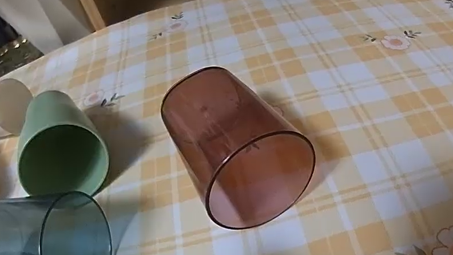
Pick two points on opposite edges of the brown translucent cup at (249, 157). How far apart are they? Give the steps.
Physical size ≈ 10.6 cm
Endpoints: (206, 67), (277, 216)
Apparent size = √((277 - 206)² + (216 - 67)²) = 165 px
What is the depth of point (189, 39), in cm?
38.7
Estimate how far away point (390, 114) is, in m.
0.249
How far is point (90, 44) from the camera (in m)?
0.445
